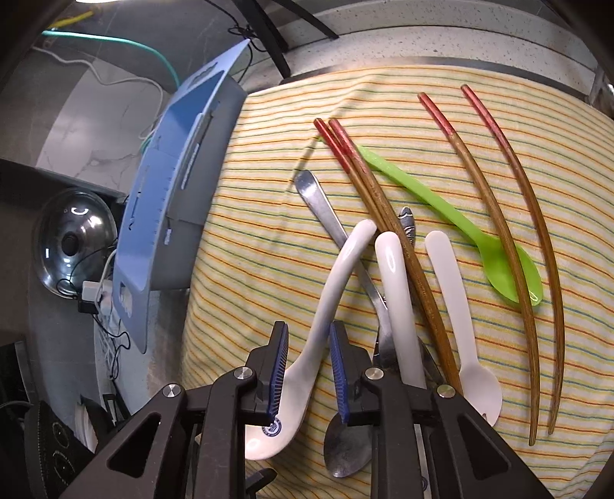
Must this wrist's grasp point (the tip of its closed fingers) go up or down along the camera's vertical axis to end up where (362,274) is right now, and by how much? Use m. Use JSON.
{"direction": "up", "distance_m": 0.032}

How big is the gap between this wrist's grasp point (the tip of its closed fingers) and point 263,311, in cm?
5.0

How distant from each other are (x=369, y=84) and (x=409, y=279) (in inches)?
6.08

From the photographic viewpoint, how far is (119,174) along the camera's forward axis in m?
0.397

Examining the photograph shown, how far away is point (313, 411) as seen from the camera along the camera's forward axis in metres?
0.134

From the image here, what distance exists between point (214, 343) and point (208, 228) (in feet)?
0.360

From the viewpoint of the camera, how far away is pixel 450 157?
111 millimetres

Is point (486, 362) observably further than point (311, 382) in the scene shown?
No

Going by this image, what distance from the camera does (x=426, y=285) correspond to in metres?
0.106

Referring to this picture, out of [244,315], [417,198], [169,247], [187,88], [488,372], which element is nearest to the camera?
[488,372]

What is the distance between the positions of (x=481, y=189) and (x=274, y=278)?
0.468 feet

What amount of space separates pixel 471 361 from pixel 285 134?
21.0 cm

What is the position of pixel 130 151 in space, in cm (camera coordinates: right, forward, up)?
(-43.1, 40.1, 28.0)

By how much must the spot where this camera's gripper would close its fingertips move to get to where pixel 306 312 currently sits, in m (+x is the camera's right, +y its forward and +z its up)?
(-0.002, 0.019, 0.008)

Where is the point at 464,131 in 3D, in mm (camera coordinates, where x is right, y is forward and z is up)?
(98, 106, 85)

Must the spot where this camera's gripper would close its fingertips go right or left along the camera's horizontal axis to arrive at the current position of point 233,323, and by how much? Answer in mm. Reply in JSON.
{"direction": "left", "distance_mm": 61}

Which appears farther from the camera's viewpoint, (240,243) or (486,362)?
(240,243)

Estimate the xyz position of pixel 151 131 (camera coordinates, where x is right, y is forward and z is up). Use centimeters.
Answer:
(-39.6, 42.5, 34.1)

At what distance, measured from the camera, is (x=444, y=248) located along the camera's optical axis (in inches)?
4.25

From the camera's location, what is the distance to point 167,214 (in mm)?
182

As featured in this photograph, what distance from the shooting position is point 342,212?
0.145 m

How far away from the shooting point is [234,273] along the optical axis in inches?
7.35

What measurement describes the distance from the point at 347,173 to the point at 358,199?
0.019 metres

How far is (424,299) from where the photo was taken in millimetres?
105

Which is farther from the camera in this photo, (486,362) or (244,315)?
(244,315)

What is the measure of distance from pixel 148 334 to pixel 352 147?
1.298ft

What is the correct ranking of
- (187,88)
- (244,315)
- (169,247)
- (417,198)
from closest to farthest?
1. (417,198)
2. (244,315)
3. (169,247)
4. (187,88)
